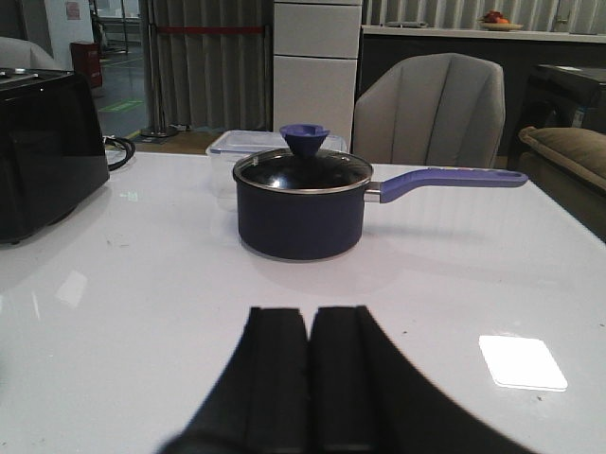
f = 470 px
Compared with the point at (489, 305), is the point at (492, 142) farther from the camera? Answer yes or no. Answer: Yes
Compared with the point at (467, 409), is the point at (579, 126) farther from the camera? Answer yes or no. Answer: Yes
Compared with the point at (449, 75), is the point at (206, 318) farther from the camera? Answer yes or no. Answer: No
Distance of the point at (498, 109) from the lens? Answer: Approx. 1.38 meters
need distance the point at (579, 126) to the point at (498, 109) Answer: Approx. 0.59 meters
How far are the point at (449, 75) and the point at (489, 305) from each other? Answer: Approx. 1.22 meters
